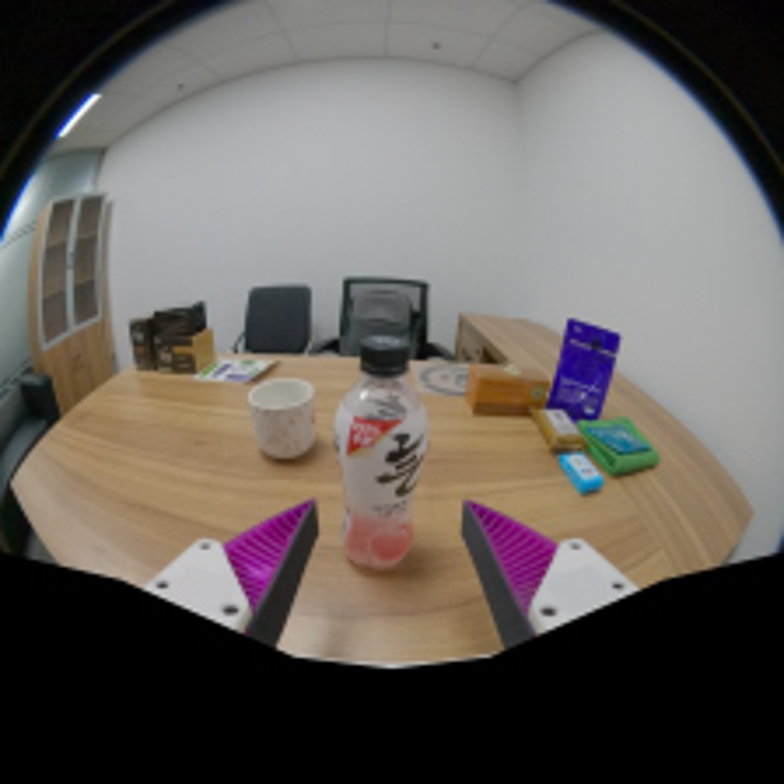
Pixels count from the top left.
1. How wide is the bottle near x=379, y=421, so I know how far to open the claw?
5.8 centimeters
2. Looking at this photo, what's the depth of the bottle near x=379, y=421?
18.4 centimeters
